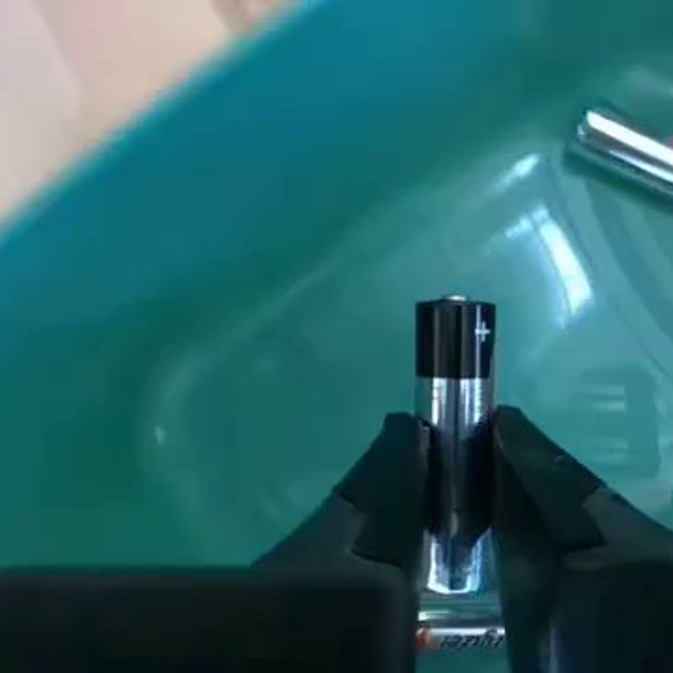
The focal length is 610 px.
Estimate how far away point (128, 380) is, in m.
0.14
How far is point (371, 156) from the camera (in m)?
0.13
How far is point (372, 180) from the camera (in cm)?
14.1
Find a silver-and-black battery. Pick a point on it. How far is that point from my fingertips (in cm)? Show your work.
Where the fingertips would meet: pixel (432, 446), depth ≈ 10.9 cm
Silver-and-black battery: pixel (455, 320), depth ≈ 10.0 cm
Ahead = object depth - fingertip depth = 10.0 - 10.9 = -0.9 cm
Right of the fingertips ≈ 0.3 cm
Down from the fingertips ≈ -2.2 cm
Distance = √(ahead² + right² + down²) = √((-0.9)² + 0.3² + (-2.2)²) = 2.4 cm
